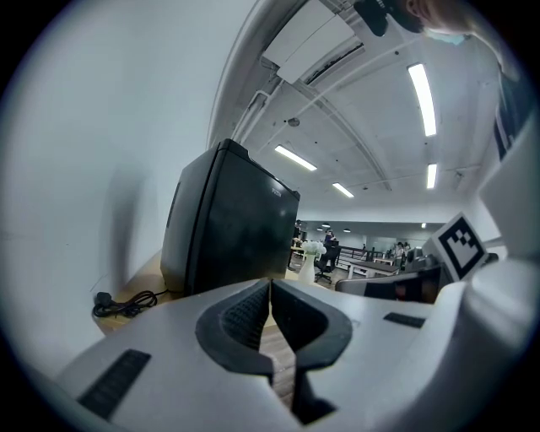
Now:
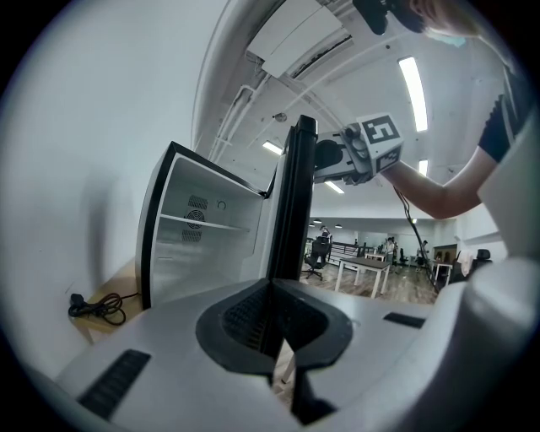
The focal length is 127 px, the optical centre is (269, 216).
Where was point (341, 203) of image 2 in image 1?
[350, 207]
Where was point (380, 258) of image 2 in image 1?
[389, 263]
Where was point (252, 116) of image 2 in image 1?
[264, 120]
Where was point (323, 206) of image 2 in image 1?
[332, 210]
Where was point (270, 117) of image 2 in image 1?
[282, 122]
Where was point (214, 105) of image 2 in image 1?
[228, 108]
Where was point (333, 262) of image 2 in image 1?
[341, 267]
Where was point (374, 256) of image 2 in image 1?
[382, 260]
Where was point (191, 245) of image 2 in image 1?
hidden
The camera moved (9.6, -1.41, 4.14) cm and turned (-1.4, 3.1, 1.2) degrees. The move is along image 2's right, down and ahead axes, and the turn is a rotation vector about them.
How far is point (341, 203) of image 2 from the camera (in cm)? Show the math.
In image 1: (350, 207)
Lens distortion: too large to triangulate
Depth ≈ 494.8 cm
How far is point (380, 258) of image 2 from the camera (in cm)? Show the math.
In image 1: (389, 263)
Lens distortion: too large to triangulate
Depth ≈ 416.2 cm
